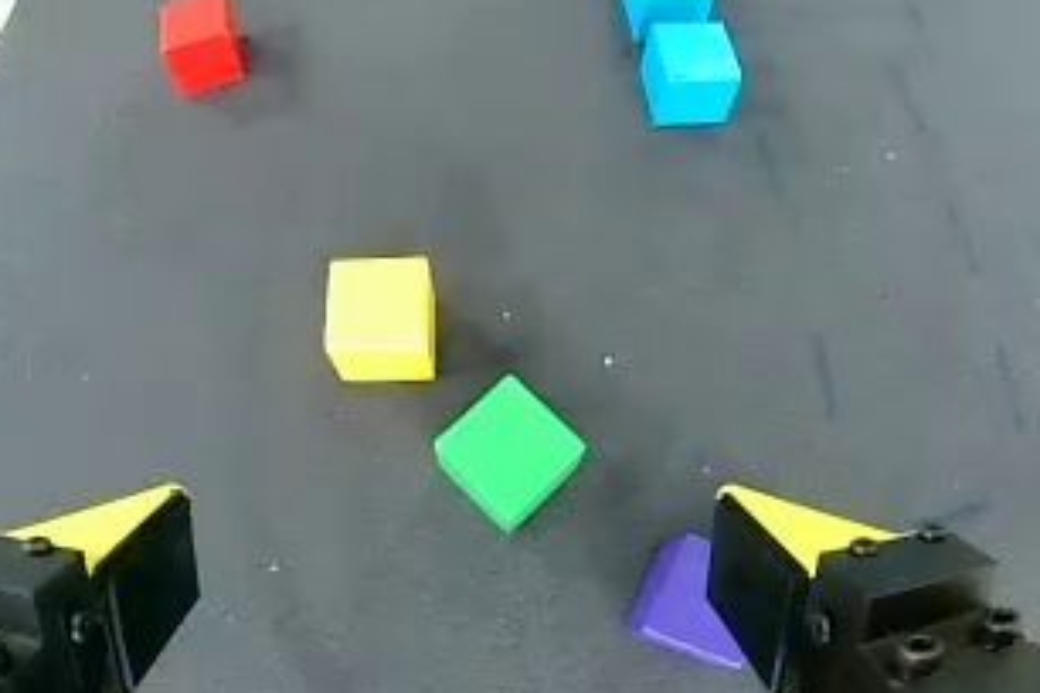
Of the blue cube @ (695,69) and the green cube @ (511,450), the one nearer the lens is the green cube.
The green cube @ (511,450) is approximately 3cm in width.
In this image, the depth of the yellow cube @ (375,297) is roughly 21cm.
